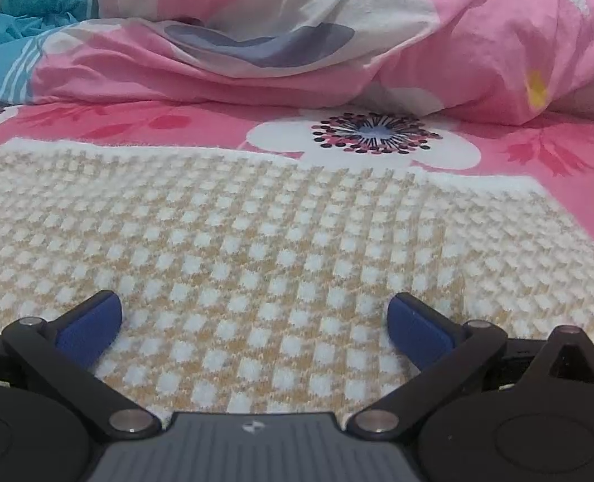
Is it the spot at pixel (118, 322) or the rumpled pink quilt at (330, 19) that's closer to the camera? spot at pixel (118, 322)
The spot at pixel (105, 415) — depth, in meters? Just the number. 0.057
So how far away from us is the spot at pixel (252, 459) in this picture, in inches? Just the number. 2.1
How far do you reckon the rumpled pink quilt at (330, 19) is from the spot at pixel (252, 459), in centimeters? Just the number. 43.7
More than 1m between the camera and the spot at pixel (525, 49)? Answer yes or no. no
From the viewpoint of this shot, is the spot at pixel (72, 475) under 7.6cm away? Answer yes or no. yes
